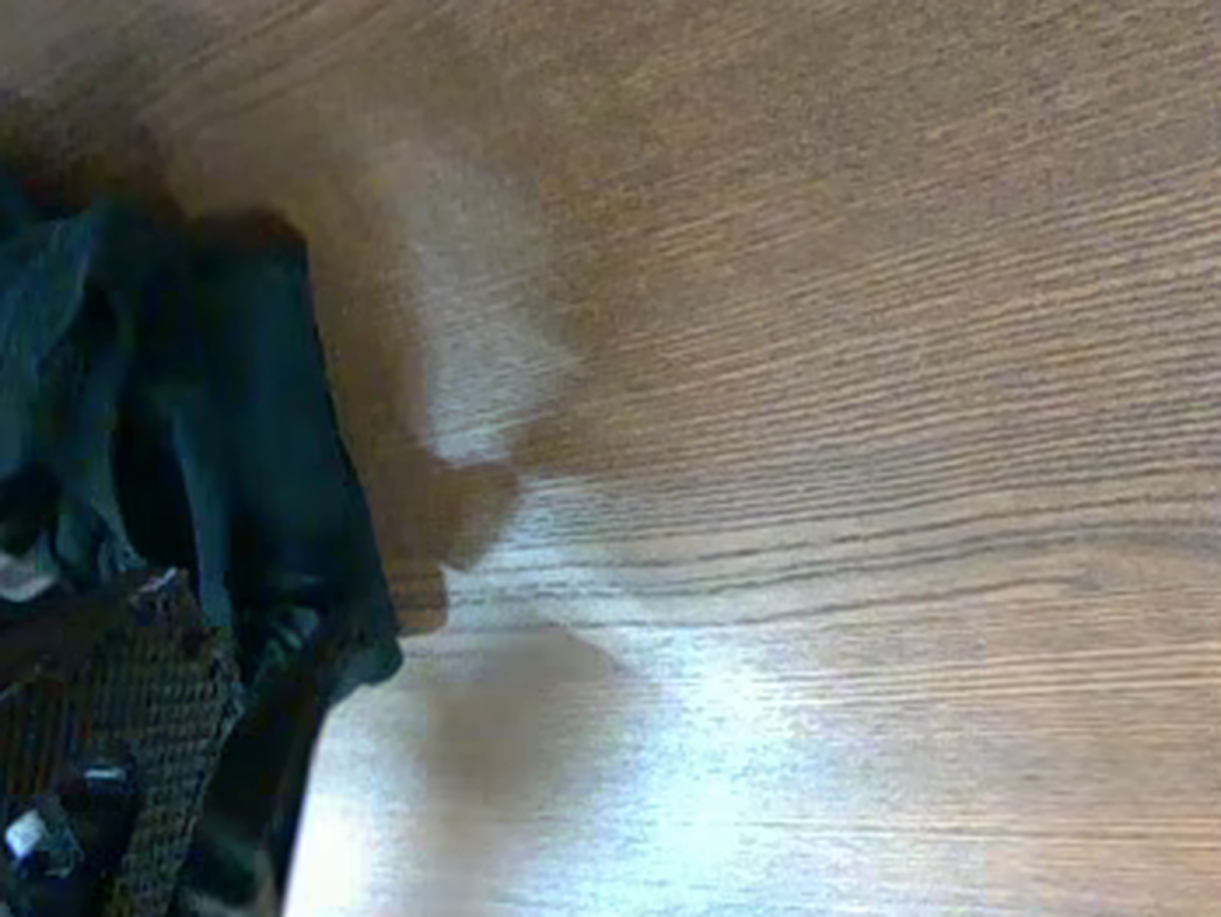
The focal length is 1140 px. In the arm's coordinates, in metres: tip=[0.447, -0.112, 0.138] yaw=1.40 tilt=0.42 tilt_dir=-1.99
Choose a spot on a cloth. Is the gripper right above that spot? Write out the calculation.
Cloth: at (82, 344)
Going straight down, the gripper lands at: (1058, 306)
Offset right in the image ≈ -0.230 m
Offset up in the image ≈ -0.025 m
Image right, in the arm's axes = (cos(yaw), sin(yaw)) = (cos(1.40), sin(1.40)) = (0.170, 0.985)
Image up, in the arm's axes = (-sin(yaw), cos(yaw)) = (-0.985, 0.170)
Move = offset right · image right + offset up · image up = -0.230 · (0.170, 0.985) + (-0.025) · (-0.985, 0.170) = (-0.014, -0.231) m
Target = tip + move = (0.447, -0.112) + (-0.014, -0.231) = (0.433, -0.343) m
Distance to move = √((-0.014)² + (-0.231)²) = 0.231 m
Lined up (within 0.02 m)? 0.231 ≥ 0.02, so no
